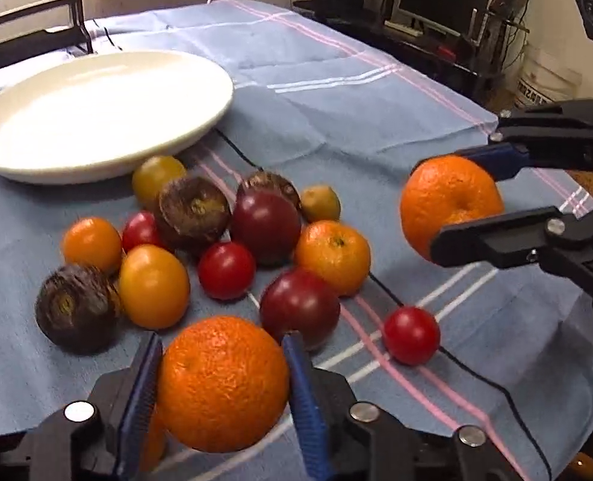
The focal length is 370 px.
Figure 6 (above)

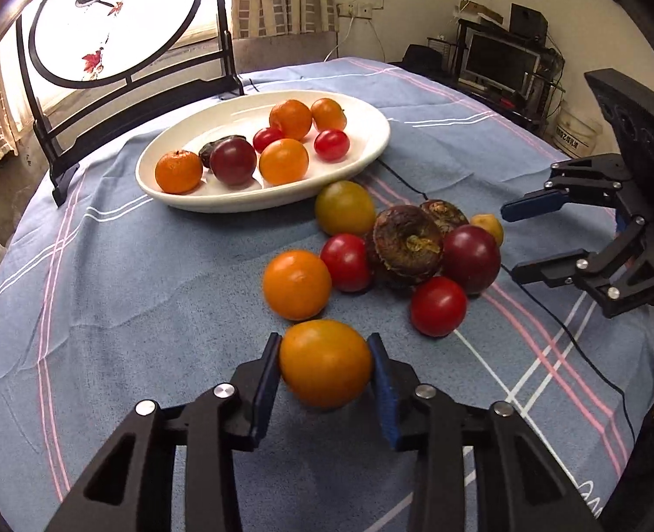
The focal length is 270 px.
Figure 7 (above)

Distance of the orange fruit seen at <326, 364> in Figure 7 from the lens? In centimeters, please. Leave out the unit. 9.2
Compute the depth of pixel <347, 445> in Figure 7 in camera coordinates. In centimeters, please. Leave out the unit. 9.7
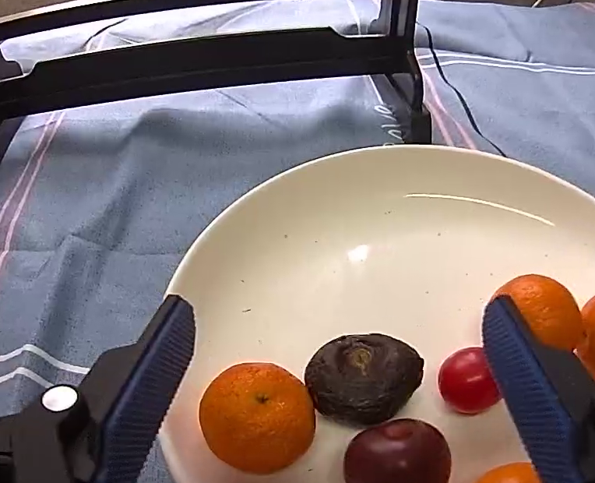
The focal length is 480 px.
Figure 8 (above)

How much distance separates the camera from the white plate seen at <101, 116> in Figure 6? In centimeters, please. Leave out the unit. 30.2
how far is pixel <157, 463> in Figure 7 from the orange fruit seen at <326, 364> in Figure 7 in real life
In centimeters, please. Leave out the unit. 6.7
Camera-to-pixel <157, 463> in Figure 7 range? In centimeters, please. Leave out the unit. 4.5
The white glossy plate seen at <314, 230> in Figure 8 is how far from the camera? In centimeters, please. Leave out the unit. 26.0
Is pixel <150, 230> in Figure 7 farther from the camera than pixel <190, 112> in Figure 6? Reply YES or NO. NO.
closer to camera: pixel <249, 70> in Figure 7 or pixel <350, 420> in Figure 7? pixel <350, 420> in Figure 7
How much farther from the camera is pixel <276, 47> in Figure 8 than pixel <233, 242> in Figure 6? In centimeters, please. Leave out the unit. 14.6
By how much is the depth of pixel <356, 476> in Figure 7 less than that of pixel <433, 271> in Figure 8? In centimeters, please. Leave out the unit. 15.9
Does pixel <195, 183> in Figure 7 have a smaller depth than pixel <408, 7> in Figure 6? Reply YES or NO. YES.
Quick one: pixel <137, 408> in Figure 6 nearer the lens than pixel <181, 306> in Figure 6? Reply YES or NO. YES.
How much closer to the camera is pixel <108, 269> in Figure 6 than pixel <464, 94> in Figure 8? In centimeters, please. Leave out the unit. 20.8
